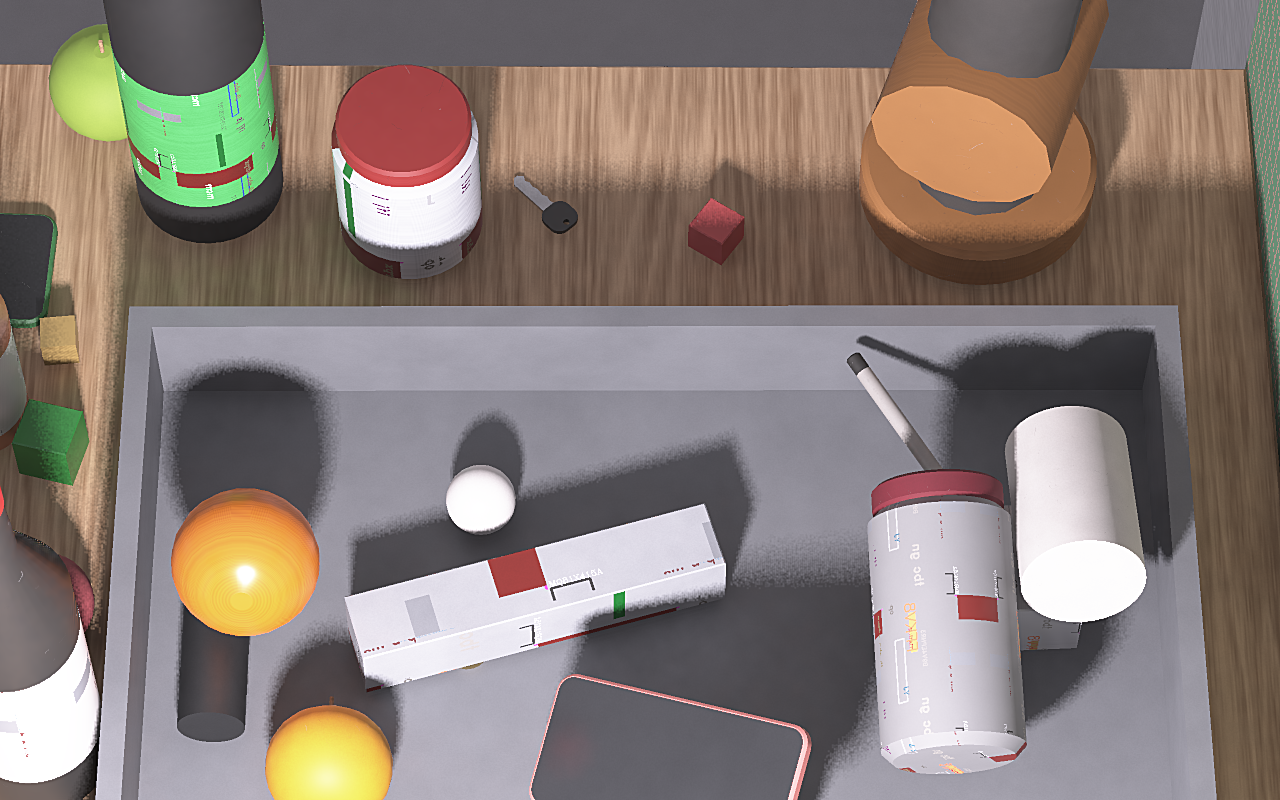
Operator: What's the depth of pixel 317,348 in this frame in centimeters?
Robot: 243cm
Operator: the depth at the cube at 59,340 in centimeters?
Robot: 247cm
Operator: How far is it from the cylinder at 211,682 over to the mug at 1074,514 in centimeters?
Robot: 48cm
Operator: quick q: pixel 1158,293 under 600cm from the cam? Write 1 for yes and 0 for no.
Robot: 1
